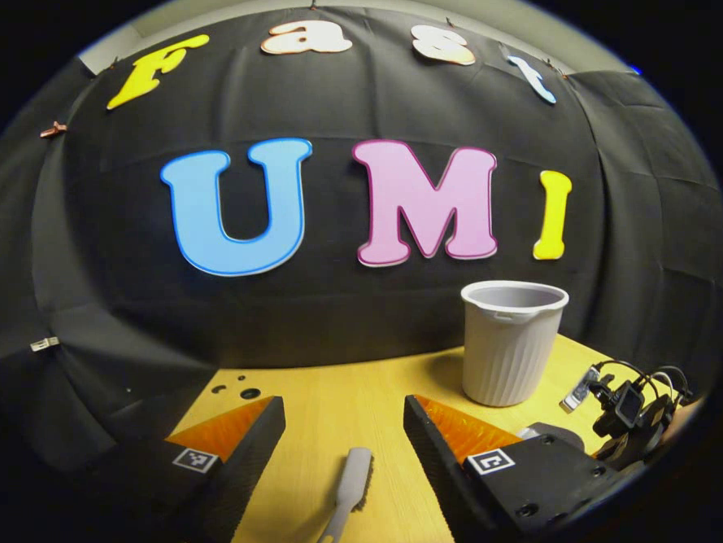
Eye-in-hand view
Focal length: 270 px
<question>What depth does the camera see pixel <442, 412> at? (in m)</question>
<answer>0.106</answer>
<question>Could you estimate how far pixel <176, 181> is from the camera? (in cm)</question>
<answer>30.0</answer>
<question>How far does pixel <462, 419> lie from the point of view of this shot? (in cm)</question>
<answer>9.6</answer>
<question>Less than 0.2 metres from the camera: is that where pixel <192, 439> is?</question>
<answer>Yep</answer>
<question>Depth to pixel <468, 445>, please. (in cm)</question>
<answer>7.4</answer>
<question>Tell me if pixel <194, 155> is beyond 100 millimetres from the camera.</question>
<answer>Yep</answer>
